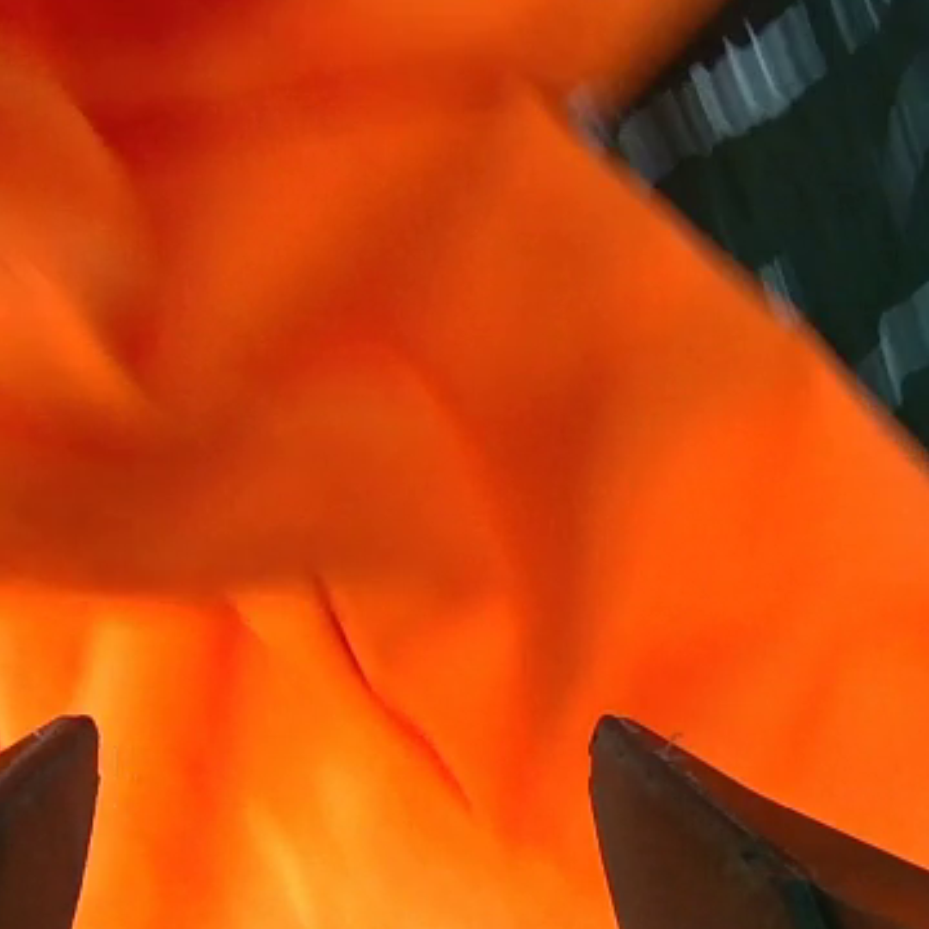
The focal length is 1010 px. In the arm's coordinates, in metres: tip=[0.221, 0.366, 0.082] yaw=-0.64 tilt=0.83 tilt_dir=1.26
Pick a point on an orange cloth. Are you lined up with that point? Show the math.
Orange cloth: pixel (251, 401)
Going straight down, the gripper lands at: (442, 680)
Error right in the image ≈ -0.033 m
Error up in the image ≈ 0.056 m
Image right, in the arm's axes = (cos(yaw), sin(yaw)) = (cos(-0.64), sin(-0.64)) = (0.802, -0.597)
Image up, in the arm's axes = (-sin(yaw), cos(yaw)) = (0.597, 0.802)
Move = error right * image right + error up * image up = -0.033 * (0.802, -0.597) + 0.056 * (0.597, 0.802) = (0.007, 0.065) m
Target = tip + move = (0.221, 0.366) + (0.007, 0.065) = (0.228, 0.431) m
Length of the move = sqrt(0.007^2 + 0.065^2) = 0.065 m
Lined up (within 0.02 m)? 0.065 >= 0.02, so no
